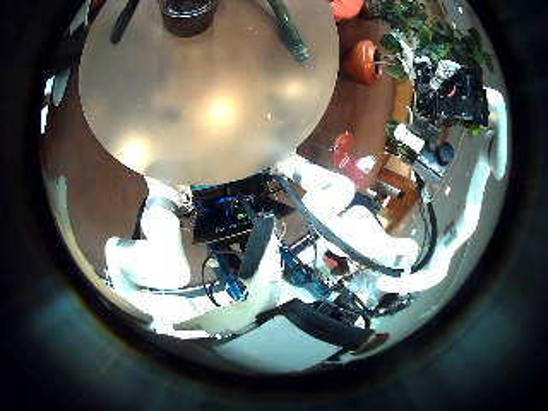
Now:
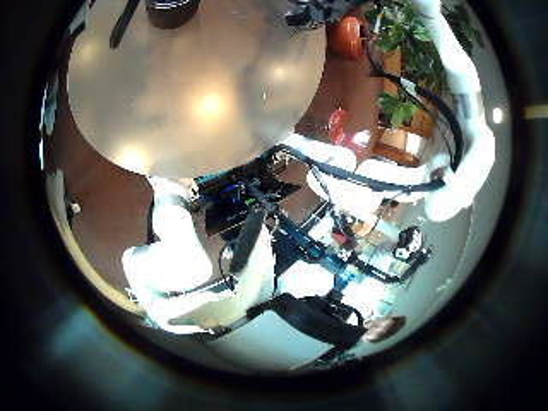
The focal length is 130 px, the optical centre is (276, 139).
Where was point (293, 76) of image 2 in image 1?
[299, 100]
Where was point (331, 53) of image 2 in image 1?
[344, 76]
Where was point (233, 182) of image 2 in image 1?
[228, 195]
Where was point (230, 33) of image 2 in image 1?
[244, 49]
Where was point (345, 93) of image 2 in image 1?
[353, 117]
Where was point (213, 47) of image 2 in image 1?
[225, 60]
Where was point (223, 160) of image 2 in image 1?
[223, 172]
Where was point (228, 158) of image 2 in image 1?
[228, 171]
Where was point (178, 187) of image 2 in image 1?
[172, 191]
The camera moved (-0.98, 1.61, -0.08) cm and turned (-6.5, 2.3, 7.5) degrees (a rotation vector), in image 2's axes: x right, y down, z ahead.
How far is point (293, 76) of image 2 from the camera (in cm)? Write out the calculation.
Same point in image 1: (299, 100)
Lens distortion: small
With the camera's turn undone = (299, 100) rotated by (6.5, -2.3, -7.5) degrees = (288, 81)
Shift in x = 288 − 293 = -5 px, too small to triangulate
Depth by eye ≈ 41.4 cm
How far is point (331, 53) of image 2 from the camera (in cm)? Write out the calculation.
Same point in image 1: (344, 76)
Lens distortion: too large to triangulate
Depth by eye ≈ 165.3 cm
